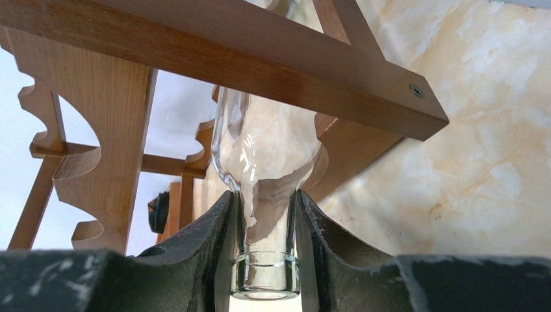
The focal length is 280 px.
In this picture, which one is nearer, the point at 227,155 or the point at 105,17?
the point at 105,17

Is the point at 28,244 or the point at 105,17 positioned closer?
the point at 105,17

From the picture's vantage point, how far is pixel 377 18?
0.562 ft

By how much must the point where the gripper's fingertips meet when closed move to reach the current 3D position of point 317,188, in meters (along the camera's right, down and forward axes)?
(0.030, -0.001, 0.026)

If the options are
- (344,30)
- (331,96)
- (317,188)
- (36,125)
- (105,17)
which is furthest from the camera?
(36,125)

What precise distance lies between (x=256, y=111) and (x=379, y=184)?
0.247ft

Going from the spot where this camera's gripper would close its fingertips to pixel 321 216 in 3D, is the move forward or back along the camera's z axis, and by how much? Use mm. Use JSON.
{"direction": "back", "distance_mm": 43}

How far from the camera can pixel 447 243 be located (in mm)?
112

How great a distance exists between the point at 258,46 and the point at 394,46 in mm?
105

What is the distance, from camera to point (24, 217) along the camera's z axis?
370 mm

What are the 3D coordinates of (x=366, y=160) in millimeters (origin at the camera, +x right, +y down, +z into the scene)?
(48, 2, 149)

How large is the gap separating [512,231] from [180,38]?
0.397 ft

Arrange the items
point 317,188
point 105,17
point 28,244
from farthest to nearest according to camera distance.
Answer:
point 28,244
point 317,188
point 105,17

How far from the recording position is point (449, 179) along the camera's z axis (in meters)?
0.116

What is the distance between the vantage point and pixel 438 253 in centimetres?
11.5

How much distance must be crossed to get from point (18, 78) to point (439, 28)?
59.4 cm

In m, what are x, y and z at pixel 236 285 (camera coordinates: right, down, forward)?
(-0.013, 0.044, 0.097)

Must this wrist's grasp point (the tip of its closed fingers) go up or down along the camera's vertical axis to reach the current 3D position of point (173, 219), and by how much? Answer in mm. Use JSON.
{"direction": "down", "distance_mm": 97}

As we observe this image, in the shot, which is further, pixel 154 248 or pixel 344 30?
pixel 344 30

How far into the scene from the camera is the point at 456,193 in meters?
0.112

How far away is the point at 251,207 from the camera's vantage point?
0.429ft

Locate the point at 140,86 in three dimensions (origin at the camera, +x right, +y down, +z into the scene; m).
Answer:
(-0.044, -0.023, 0.091)

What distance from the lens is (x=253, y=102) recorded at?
0.139m

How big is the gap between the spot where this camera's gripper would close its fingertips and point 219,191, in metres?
0.290

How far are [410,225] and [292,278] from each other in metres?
0.060

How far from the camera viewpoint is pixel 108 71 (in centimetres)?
8.5
